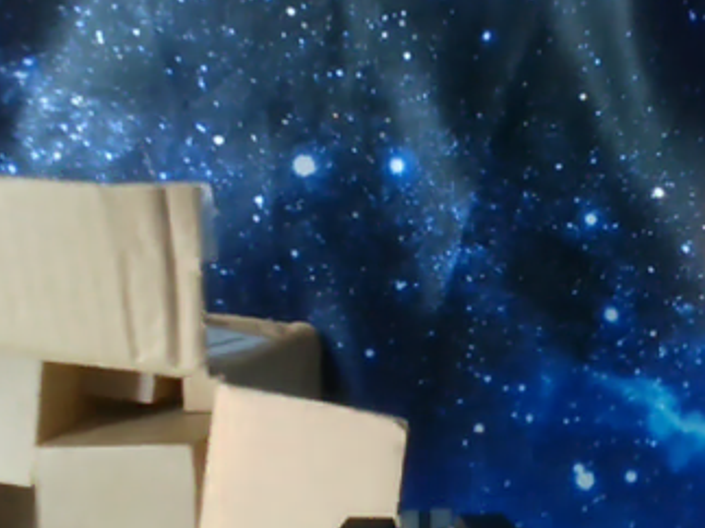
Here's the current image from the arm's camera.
Which is further into the scene, the spot at pixel (393,389) or the spot at pixel (206,236)?
the spot at pixel (393,389)

The spot at pixel (7,188) is how far from the camera?
25.5 centimeters

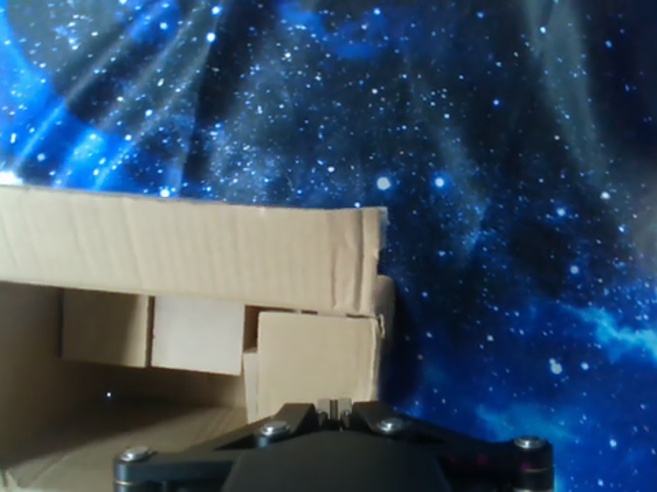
The spot at pixel (466,22) is how far from the camera?
40.2 centimeters

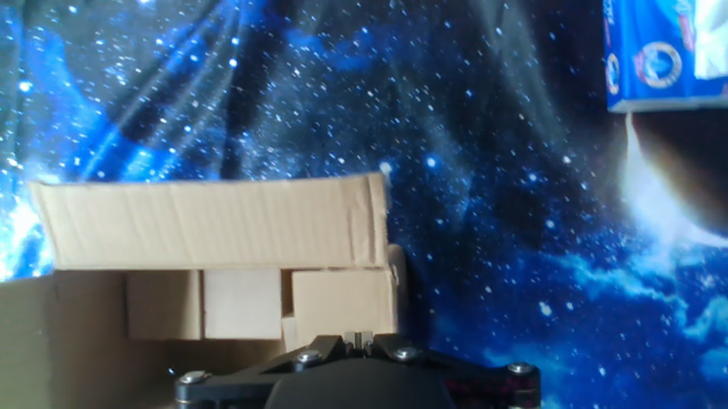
The spot at pixel (162,99) is how far from the camera?
44.6 centimeters

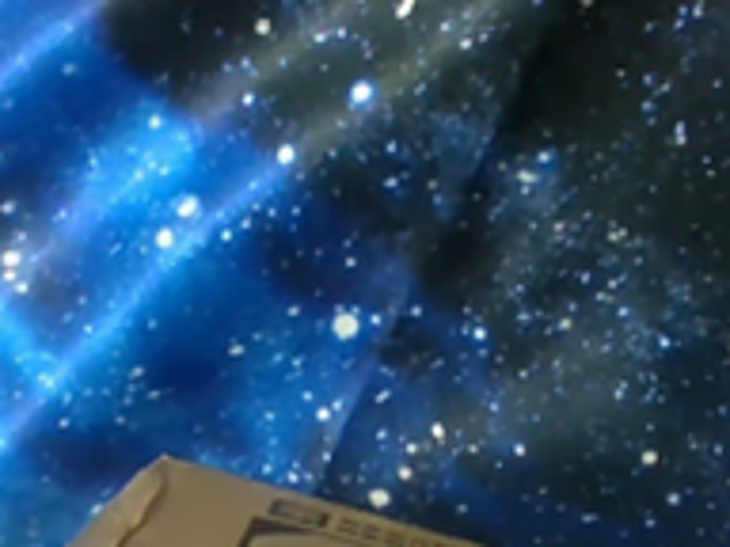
The spot at pixel (397,13) is how far from the camera?
39.9 centimeters

